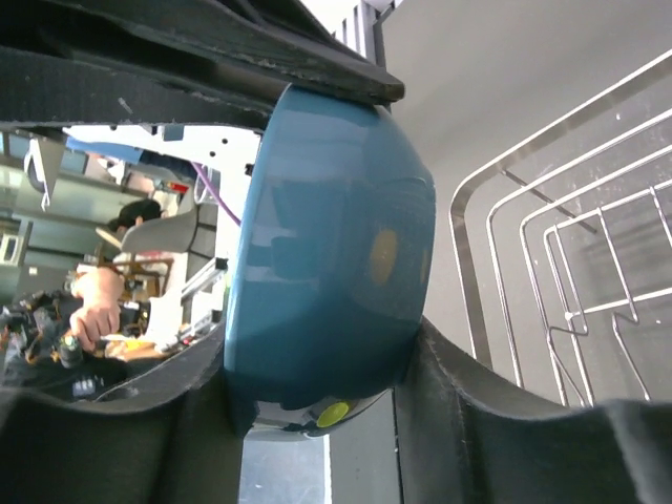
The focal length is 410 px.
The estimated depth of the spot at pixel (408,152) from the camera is 112 mm.
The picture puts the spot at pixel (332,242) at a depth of 93 mm.
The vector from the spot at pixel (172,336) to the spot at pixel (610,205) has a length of 1012 mm.
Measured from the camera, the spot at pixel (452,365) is 89 mm away.
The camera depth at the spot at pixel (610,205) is 289 mm.
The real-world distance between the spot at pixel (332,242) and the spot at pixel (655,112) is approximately 300 mm.
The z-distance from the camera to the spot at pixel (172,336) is 1054 mm.
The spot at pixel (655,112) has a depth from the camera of 276 mm.
